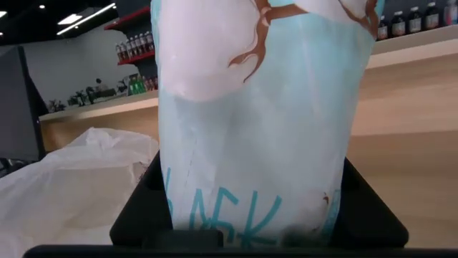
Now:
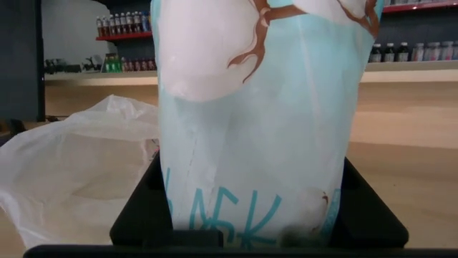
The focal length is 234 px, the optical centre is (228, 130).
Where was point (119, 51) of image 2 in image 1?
[140, 70]
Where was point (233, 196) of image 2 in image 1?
moved
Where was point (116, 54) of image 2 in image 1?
[138, 74]
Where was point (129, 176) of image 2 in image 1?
[115, 202]
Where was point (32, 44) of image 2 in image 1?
[26, 94]
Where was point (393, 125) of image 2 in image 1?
[382, 113]
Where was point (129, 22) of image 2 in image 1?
[143, 42]
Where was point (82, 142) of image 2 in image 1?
[66, 177]
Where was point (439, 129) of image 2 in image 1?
[437, 110]
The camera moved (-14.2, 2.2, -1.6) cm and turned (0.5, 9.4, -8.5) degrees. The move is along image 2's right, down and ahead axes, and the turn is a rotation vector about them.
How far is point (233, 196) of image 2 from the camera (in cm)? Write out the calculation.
Match in image 1: it moved, so can't triangulate
Depth ≈ 6.9 cm
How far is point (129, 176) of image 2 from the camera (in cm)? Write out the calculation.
Match in image 1: (115, 202)
Lens distortion: small
Corrected for the turn = (115, 202) rotated by (-0.5, -9.4, 8.5) degrees = (52, 190)
Parallax in x = 52 − 129 = -77 px
Pixels from centre = 52 − 228 = -176 px
Depth = (focal length × move right − pixels from centre × move ahead) / parallax = (234 × (-14.2) − (-176) × (-1.6)) / (-77) = (-3322.8 − 281.6) / (-77) = -3604.4 / (-77) = 46.8 cm
